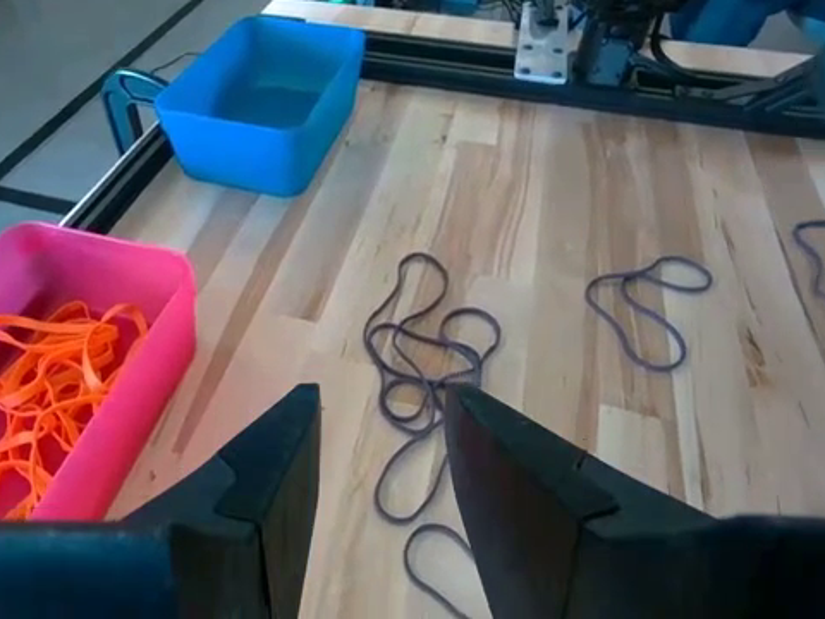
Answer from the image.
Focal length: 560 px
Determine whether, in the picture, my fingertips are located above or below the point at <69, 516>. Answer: above
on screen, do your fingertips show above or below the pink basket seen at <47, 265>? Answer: below
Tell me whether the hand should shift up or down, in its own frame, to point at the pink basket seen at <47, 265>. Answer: down
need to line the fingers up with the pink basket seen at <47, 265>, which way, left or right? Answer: left
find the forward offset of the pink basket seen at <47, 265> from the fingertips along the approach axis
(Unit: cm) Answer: about 24.6 cm
